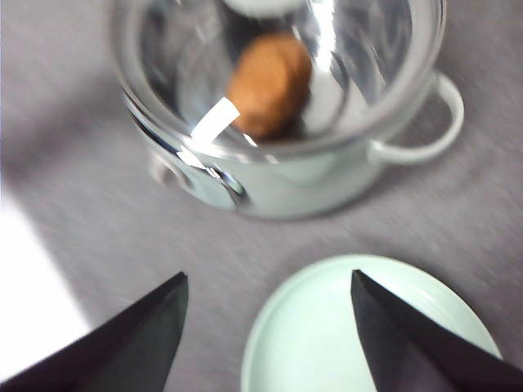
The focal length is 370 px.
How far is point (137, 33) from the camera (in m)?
0.287
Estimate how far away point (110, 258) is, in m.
0.359
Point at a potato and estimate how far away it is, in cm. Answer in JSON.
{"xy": [270, 82], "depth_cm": 28.9}
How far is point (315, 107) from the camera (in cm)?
35.9
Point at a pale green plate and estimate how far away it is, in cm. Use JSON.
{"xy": [327, 333], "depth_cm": 31.5}
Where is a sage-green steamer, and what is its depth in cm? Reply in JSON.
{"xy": [278, 164], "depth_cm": 23.9}
